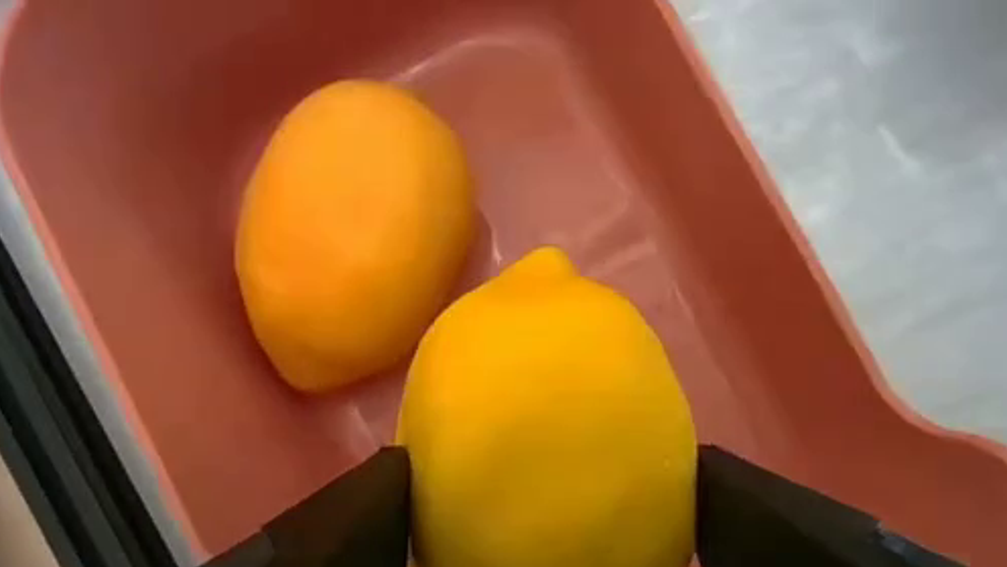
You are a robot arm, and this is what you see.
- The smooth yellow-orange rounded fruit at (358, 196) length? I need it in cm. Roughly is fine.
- 8 cm or so.
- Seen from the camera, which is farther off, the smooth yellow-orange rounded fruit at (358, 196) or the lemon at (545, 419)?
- I'd go with the smooth yellow-orange rounded fruit.
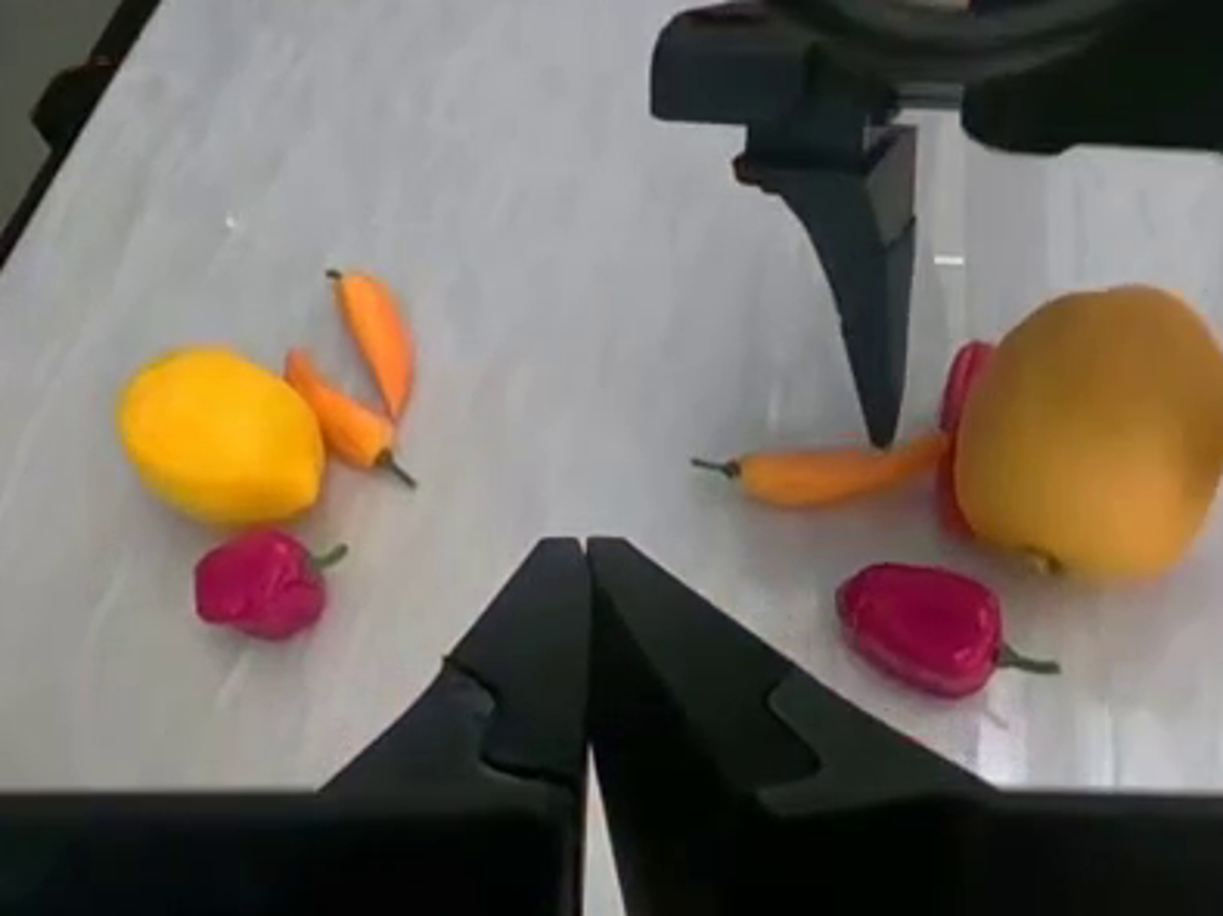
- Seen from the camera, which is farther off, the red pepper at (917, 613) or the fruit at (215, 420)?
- I'd go with the fruit.
